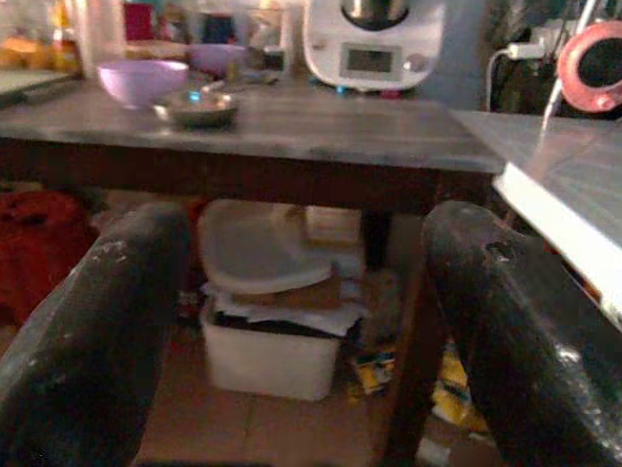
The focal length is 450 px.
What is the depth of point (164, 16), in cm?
110.9
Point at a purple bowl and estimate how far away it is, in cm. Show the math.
Pixel: (209, 58)
Edges: (190, 58), (242, 61)
Size in the image = sqrt((242 - 190)^2 + (61 - 58)^2) = 52 px
Real size ≈ 11.6 cm
Depth = focal length * real size / size in the image = 450 * 11.6 / 52 = 100.4 cm
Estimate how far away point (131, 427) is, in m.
0.067
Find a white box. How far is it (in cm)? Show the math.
Pixel: (291, 366)
Edges: (205, 339), (331, 381)
Size in the image = sqrt((331 - 205)^2 + (381 - 339)^2) = 133 px
Real size ≈ 29.9 cm
Depth = focal length * real size / size in the image = 450 * 29.9 / 133 = 101.2 cm
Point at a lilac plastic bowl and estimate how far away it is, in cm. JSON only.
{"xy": [131, 91], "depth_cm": 67.4}
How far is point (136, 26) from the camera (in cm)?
103.8
